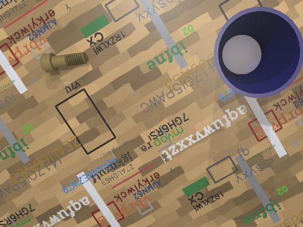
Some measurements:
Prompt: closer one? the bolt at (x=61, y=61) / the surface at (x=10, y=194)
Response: bolt at (x=61, y=61)

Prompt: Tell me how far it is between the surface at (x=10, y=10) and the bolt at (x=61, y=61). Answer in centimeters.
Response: 7.6

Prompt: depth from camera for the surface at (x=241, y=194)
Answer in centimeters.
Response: 33.9

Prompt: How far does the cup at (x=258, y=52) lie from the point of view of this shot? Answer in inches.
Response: 12.1

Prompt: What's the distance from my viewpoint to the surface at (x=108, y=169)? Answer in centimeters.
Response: 35.5

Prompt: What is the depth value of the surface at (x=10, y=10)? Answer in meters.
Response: 0.340

